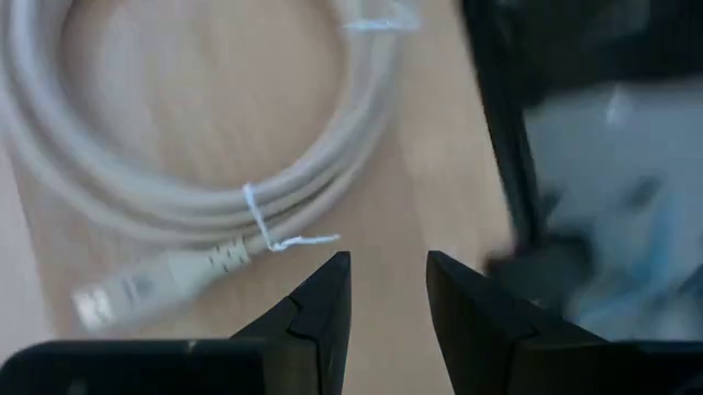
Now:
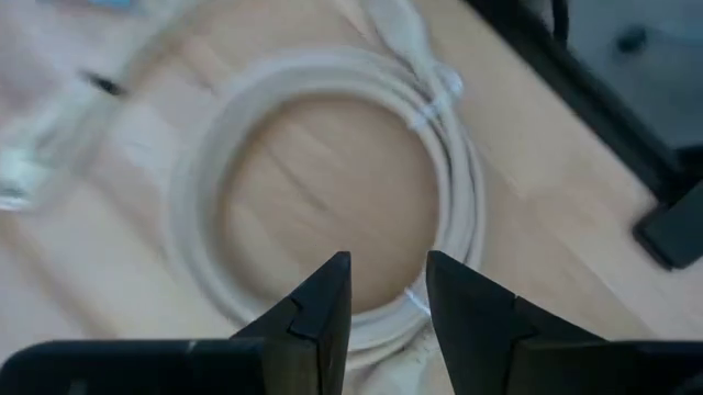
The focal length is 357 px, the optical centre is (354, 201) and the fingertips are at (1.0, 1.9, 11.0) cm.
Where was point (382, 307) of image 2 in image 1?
[211, 193]
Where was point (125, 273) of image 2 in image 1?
out of view
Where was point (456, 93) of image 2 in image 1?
[407, 28]
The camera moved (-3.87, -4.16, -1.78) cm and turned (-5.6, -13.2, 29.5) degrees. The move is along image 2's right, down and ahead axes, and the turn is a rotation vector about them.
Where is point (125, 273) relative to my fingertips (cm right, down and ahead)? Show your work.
Same point in image 1: out of view, so can't triangulate
Depth ≈ 16.3 cm
Right of the camera = (x - centre x) × depth / focal length = (125 - 354) × 16.3 / 357 = -10.5 cm
Down from the camera = (y - centre y) × depth / focal length = (273 - 201) × 16.3 / 357 = 3.3 cm
From the fingertips = (right, down, depth) - fingertips = (-10.5, 3.3, 16.3) - (1.0, 1.9, 11.0) = (-11.5, 1.4, 5.3) cm
If I closed now, would that point be between the fingertips? no
